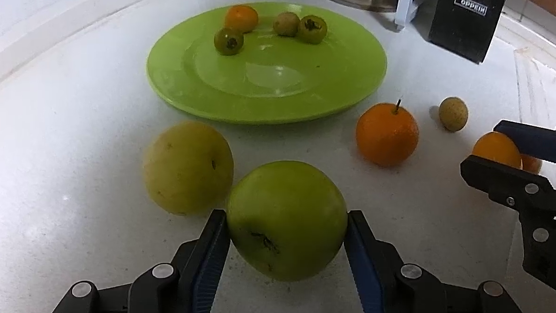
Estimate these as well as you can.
Query: How wide is the green apple @ column 285, row 213 where the fingers would close on it?
[1] 2.7cm [2] 4.4cm
Result: 2
Query: Tell me: the small orange @ column 387, row 134 or the green apple @ column 285, row 213, which is nearer the camera?
[1] the green apple [2] the small orange
Result: 1
Query: Depth estimate for the green plate @ column 280, row 79, please.
[1] 51.7cm [2] 23.8cm
Result: 2
